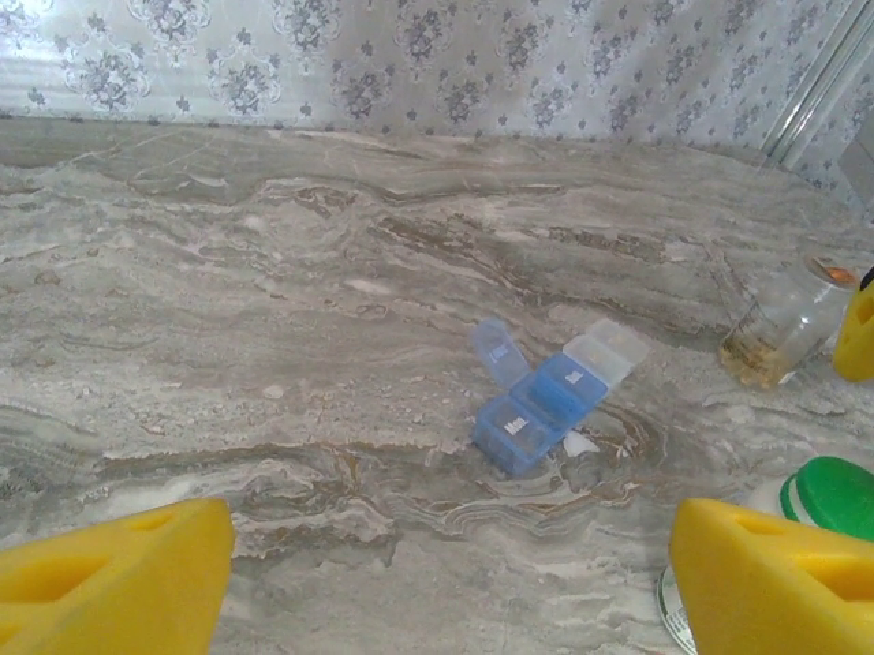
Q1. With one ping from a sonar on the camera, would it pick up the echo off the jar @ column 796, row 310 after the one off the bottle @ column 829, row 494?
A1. yes

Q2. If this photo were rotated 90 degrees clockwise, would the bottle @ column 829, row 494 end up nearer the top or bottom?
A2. bottom

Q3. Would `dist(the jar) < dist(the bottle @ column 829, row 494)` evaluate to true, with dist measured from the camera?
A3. no

